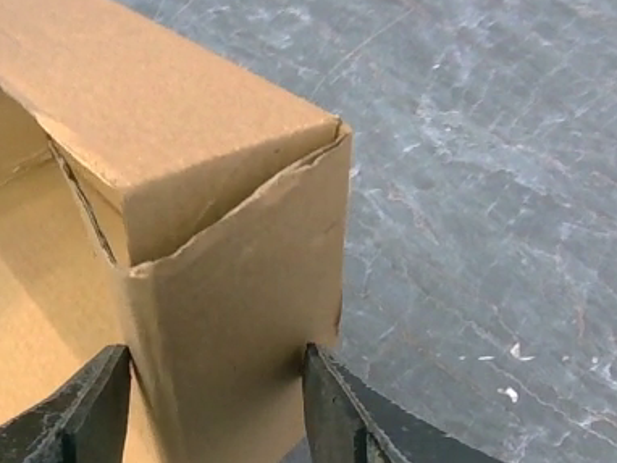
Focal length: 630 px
the spot at pixel <553, 5> camera distance (cm): 48.2
the spot at pixel <210, 41> distance to camera (cm): 45.6
lens-to-spot at pixel <488, 160> distance (cm): 42.1
sensor-to-spot at pixel <438, 286> distance (cm): 38.1
the spot at pixel <577, 136> distance to camera (cm): 43.3
the spot at pixel <566, 189> z-depth (cm): 41.5
estimated 3D distance, the spot at pixel <475, 110> to the spot at pixel <210, 41> (cm): 18.8
